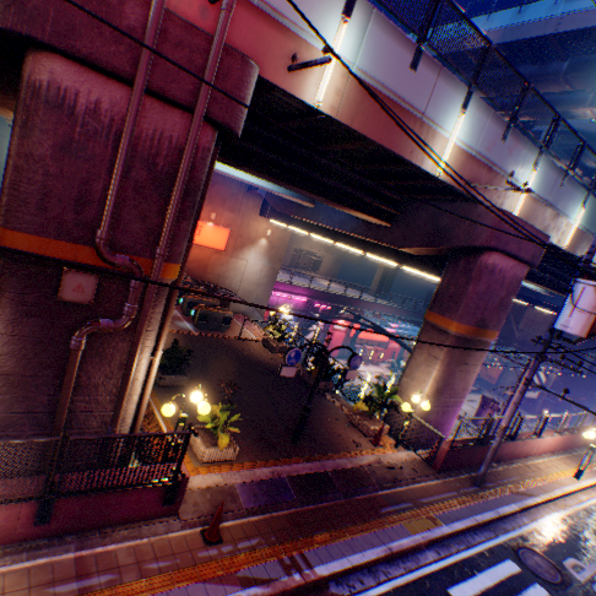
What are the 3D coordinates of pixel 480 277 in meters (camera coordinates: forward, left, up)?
(14.65, -6.41, 0.73)

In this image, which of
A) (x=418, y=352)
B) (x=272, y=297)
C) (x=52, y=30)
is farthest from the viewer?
(x=272, y=297)

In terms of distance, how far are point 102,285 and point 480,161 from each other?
40.3 ft

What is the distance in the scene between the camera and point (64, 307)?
6928 mm

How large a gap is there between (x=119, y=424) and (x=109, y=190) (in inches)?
191

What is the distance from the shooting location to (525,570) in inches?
445

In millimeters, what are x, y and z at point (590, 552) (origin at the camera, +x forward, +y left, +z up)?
(13457, -9237, -8110)

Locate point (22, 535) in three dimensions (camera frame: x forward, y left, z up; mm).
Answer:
(6384, 4766, -4094)

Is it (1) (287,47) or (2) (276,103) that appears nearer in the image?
(1) (287,47)

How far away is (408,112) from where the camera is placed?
434 inches

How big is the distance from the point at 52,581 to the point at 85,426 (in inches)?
107

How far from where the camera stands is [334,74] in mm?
9304

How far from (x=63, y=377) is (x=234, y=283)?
21.7 metres

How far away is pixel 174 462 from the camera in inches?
327

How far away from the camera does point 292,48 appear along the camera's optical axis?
27.9ft

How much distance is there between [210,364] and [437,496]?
9.22 metres

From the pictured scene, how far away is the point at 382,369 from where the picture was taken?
46790 mm

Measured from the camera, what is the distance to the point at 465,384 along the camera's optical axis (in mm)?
16798

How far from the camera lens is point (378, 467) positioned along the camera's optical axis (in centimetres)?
1287

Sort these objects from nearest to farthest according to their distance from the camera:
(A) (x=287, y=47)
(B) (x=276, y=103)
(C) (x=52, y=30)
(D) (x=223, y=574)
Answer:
(C) (x=52, y=30)
(D) (x=223, y=574)
(A) (x=287, y=47)
(B) (x=276, y=103)

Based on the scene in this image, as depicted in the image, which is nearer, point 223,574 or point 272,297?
point 223,574

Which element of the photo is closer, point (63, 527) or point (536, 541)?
point (63, 527)

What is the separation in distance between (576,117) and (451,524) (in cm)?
3918
